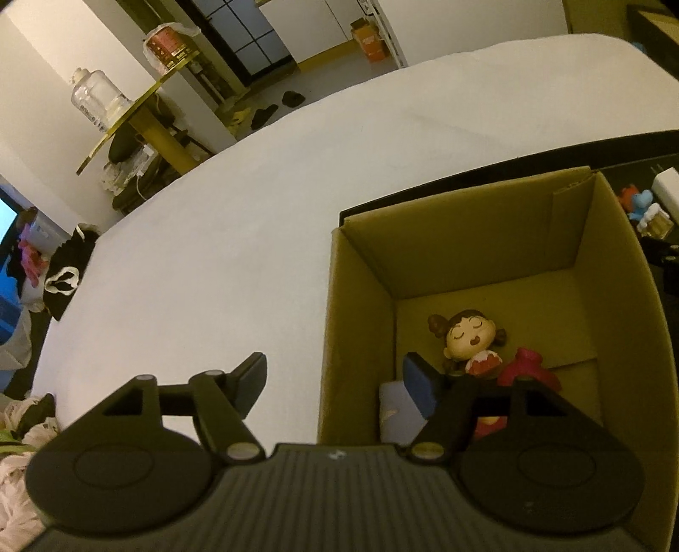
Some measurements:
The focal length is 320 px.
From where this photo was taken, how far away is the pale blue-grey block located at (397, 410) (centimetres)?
It's 15.4 cm away.
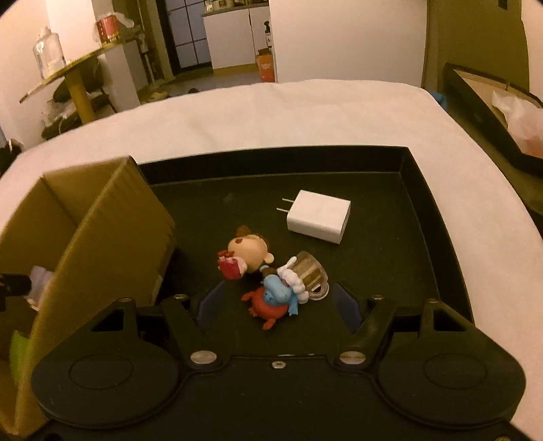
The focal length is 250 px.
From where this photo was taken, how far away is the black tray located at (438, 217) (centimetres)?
It's 17.2 cm away.
